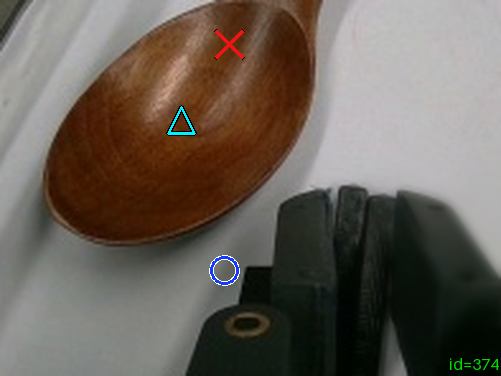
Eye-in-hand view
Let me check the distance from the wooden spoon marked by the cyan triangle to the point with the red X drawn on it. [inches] Going straight from the wooden spoon marked by the cyan triangle to the point with the red X drawn on it covers 0.8 inches.
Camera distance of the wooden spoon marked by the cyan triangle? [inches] The distance between the lens and the wooden spoon marked by the cyan triangle is 4.3 inches.
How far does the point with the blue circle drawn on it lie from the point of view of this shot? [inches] From the viewpoint of this photo, the point with the blue circle drawn on it is 4.5 inches away.
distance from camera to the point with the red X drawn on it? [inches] The distance between the lens and the point with the red X drawn on it is 4.5 inches.
